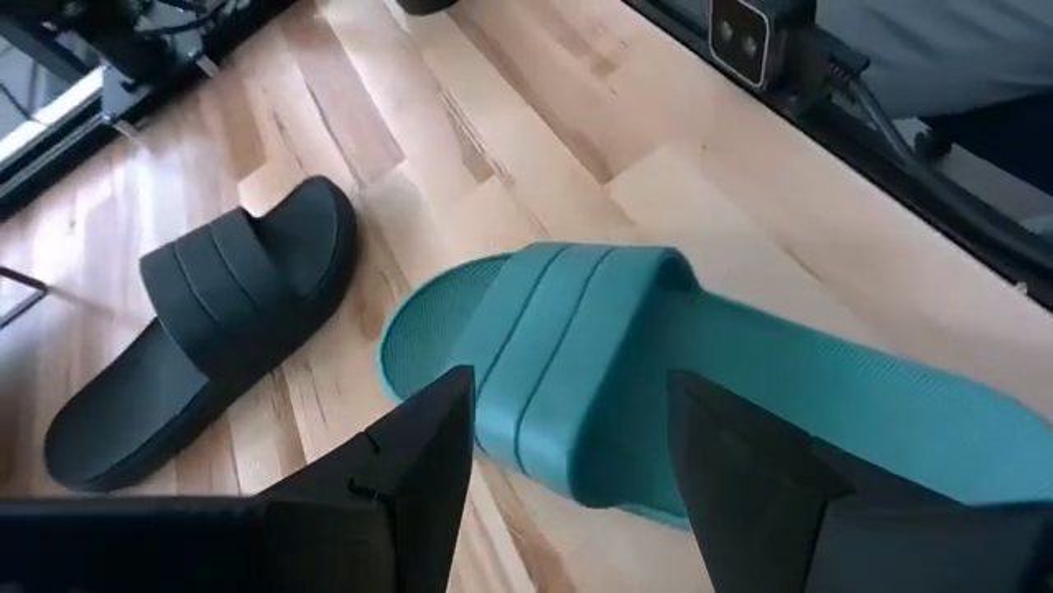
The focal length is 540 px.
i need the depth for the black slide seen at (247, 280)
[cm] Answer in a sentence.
The depth of the black slide seen at (247, 280) is 30.3 cm.

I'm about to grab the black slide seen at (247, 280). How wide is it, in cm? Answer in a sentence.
For the black slide seen at (247, 280), the width is 9.3 cm.

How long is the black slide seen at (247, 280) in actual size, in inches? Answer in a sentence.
The length of the black slide seen at (247, 280) is about 9.6 in.

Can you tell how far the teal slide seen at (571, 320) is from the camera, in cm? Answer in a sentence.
The distance from the camera to the teal slide seen at (571, 320) is 20.9 cm.

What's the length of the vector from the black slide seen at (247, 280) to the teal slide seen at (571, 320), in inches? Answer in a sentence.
The teal slide seen at (571, 320) lies at a distance from the black slide seen at (247, 280) of about 8.0 in.

